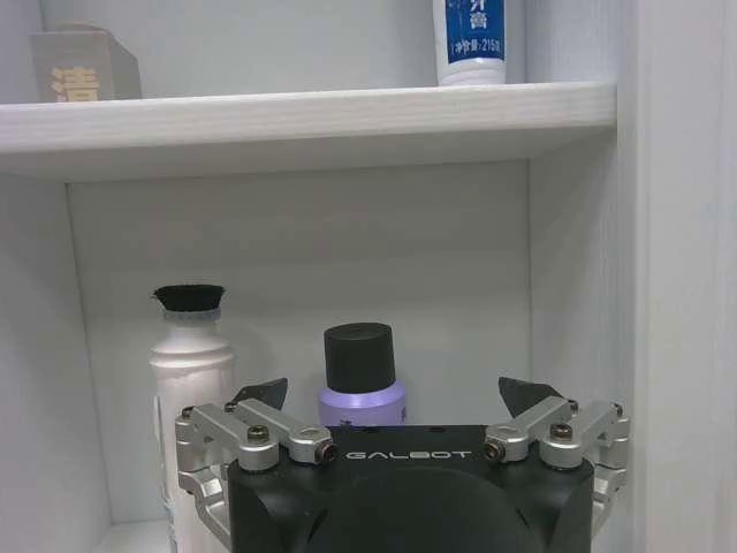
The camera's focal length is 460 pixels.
I'm curious how wide the black cap at pixel <359, 348> is. I need it in cm.

3.2cm

the depth at the purple bottle at pixel <364, 394> (cm)?

21.4cm

how far away is the black cap at pixel <359, 348> from the camera in this shot
I need it in cm.

21.2cm

